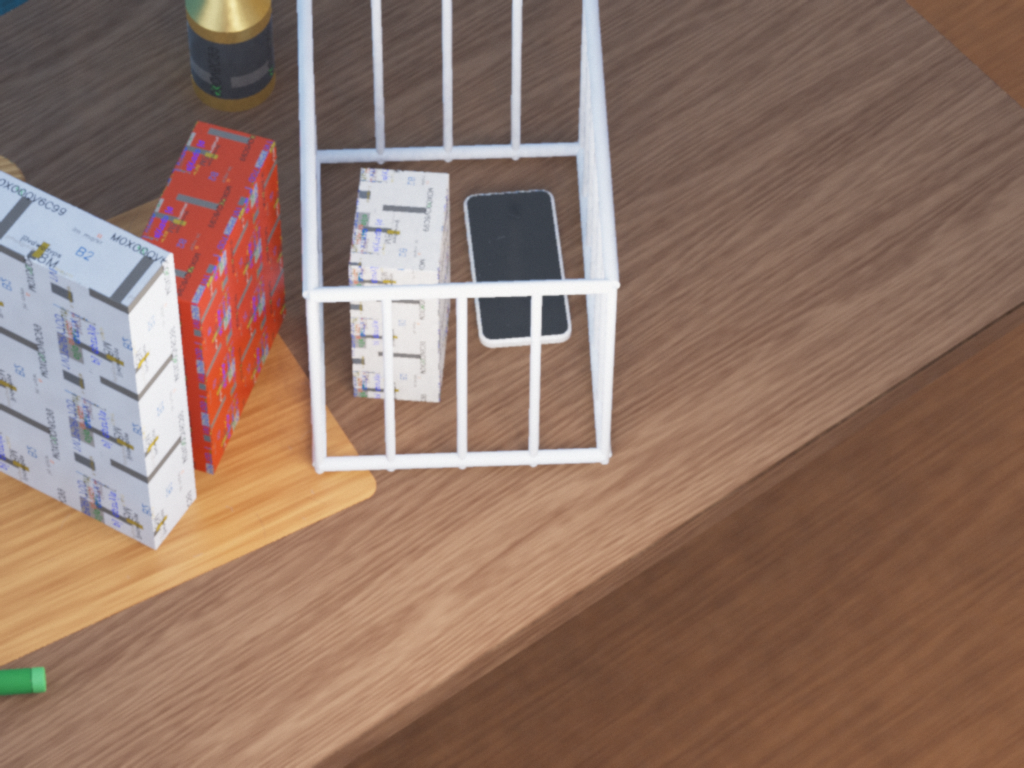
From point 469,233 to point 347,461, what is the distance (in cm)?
23.5

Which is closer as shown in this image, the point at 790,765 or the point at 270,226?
the point at 270,226

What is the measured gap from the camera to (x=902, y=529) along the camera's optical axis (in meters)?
3.806

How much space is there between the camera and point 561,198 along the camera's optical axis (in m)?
3.183

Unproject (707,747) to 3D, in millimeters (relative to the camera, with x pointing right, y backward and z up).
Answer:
(175, -3665, -326)

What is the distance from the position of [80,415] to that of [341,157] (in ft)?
1.301

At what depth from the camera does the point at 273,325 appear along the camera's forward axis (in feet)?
10.117

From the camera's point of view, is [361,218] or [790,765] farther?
[790,765]

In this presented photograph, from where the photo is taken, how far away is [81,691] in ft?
9.562

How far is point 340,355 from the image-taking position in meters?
3.092

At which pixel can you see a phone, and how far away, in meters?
[516, 253], 3.139 meters

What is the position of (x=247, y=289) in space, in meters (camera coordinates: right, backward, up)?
(-0.193, -2.979, 0.069)

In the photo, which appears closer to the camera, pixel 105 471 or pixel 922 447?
pixel 105 471

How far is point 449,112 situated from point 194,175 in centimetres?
29.7

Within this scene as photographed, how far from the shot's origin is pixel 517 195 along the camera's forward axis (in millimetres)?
3173

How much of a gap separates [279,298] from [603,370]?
0.256 metres

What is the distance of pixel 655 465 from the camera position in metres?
3.034

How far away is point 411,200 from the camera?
2975 mm
